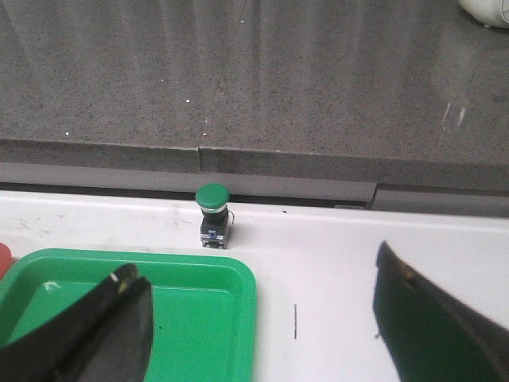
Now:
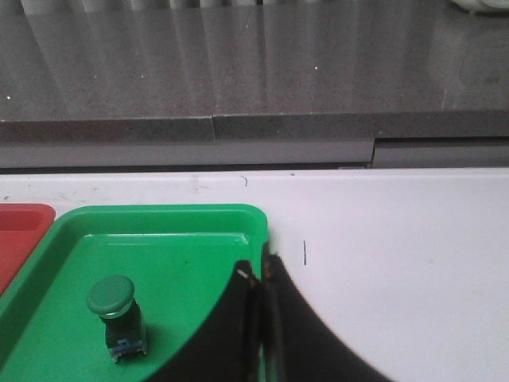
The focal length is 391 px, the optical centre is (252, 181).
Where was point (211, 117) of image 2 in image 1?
[198, 149]
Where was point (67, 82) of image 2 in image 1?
[34, 83]
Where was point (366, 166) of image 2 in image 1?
[365, 206]
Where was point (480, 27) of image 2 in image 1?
[495, 47]
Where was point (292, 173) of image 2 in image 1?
[284, 210]
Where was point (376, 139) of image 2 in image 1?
[380, 183]
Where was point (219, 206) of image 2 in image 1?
[202, 259]
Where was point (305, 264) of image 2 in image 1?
[294, 338]
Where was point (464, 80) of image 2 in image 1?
[479, 120]
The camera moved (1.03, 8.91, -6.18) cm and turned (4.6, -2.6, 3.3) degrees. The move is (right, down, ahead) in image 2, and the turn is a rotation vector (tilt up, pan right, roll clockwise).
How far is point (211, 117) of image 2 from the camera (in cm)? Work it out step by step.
Match in image 1: (198, 149)
Lens distortion: small
Corrected for the turn = (198, 149) rotated by (-4.6, 2.6, -3.3) degrees = (215, 183)
Shift in y = 183 - 117 = 66 px
Pixels from centre = 183 - 181 = 2 px
Depth = (focal length · move down - pixels from centre · move ahead) / shift = (391 · 8.91 - 2 · (-6.18)) / 66 = (3483.81 - (-12.36)) / 66 = 3496.17 / 66 = 53.0 cm
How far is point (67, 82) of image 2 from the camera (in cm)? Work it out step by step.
Match in image 1: (34, 83)
Lens distortion: small
Corrected for the turn = (34, 83) rotated by (-4.6, 2.6, -3.3) degrees = (56, 129)
Shift in y = 129 - 82 = 47 px
Pixels from centre = 129 - 181 = -52 px
Depth = (focal length · move down - pixels from centre · move ahead) / shift = (391 · 8.91 - (-52) · (-6.18)) / 47 = (3483.81 - 321.36) / 47 = 3162.45 / 47 = 67.3 cm
